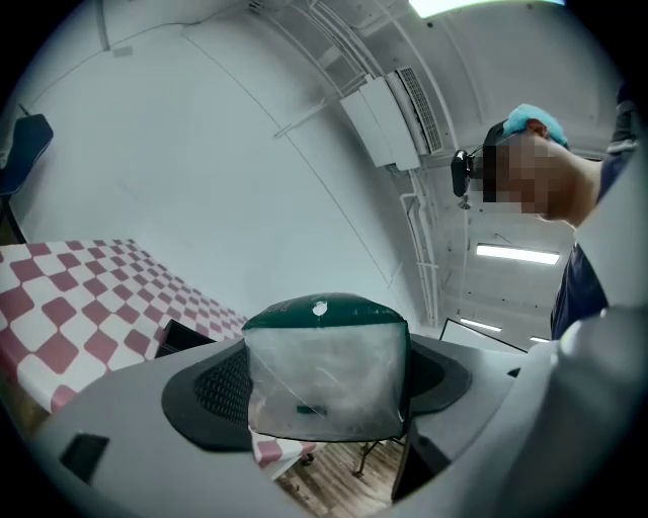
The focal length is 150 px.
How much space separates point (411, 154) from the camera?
1264mm

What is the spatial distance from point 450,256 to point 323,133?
3638mm

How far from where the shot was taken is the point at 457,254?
9.200 feet

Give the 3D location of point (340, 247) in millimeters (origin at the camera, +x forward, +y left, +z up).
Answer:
(1662, -195, 148)

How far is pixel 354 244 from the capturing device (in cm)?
180.6

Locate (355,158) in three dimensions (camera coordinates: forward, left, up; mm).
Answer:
(1673, -410, 1280)

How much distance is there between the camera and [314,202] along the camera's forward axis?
1380 millimetres

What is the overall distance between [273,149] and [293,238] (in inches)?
30.46

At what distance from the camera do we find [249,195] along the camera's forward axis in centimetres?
101.0

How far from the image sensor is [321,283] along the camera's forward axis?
1545 mm

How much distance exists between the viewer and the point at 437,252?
91.36 inches

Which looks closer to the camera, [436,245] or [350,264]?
[350,264]

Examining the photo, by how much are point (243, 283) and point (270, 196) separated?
0.70 metres

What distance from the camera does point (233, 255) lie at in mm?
992

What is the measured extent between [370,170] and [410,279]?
2526 millimetres

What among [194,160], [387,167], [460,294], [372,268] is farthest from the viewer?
[460,294]

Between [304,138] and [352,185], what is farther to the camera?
[352,185]

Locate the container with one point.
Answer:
(180, 335)
